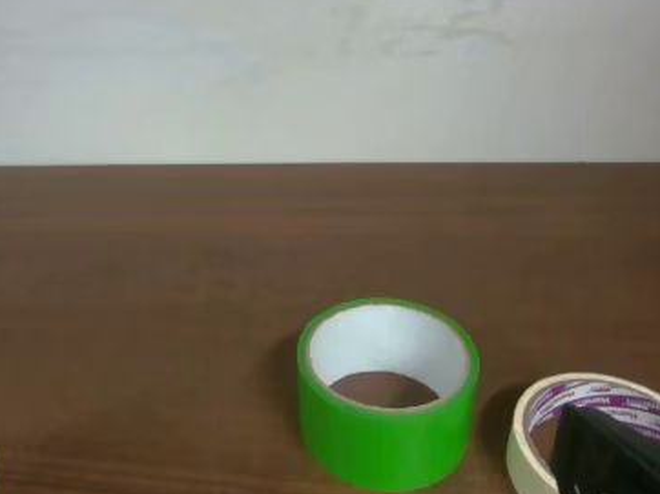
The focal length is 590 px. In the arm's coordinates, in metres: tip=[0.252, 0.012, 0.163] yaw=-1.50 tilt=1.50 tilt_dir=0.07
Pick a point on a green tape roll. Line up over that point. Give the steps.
Green tape roll: at (389, 392)
Going straight down, the gripper lands: below the image
Gap right in the image ~ 0.056 m
Gap up in the image ~ 0.184 m
Image right, in the arm's axes = (cos(yaw), sin(yaw)) = (cos(-1.50), sin(-1.50)) = (0.071, -0.997)
Image up, in the arm's axes = (-sin(yaw), cos(yaw)) = (0.997, 0.071)
Move = gap right * image right + gap up * image up = 0.056 * (0.071, -0.997) + 0.184 * (0.997, 0.071) = (0.187, -0.043) m
Goal = tip + move = (0.252, 0.012) + (0.187, -0.043) = (0.439, -0.031) m
Length of the move = sqrt(0.187**2 + (-0.043)**2) = 0.192 m
Lined up to begin with (within 0.02 m)? 0.192 >= 0.02, so no
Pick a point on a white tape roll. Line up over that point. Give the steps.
White tape roll: at (529, 449)
Going straight down, the gripper lands: below the image
Gap right in the image ~ 0.109 m
Gap up in the image ~ 0.122 m
Image right, in the arm's axes = (cos(yaw), sin(yaw)) = (cos(-1.50), sin(-1.50)) = (0.071, -0.997)
Image up, in the arm's axes = (-sin(yaw), cos(yaw)) = (0.997, 0.071)
Move = gap right * image right + gap up * image up = 0.109 * (0.071, -0.997) + 0.122 * (0.997, 0.071) = (0.129, -0.100) m
Goal = tip + move = (0.252, 0.012) + (0.129, -0.100) = (0.381, -0.088) m
Length of the move = sqrt(0.129**2 + (-0.100)**2) = 0.163 m
Lined up to begin with (within 0.02 m)? 0.163 >= 0.02, so no
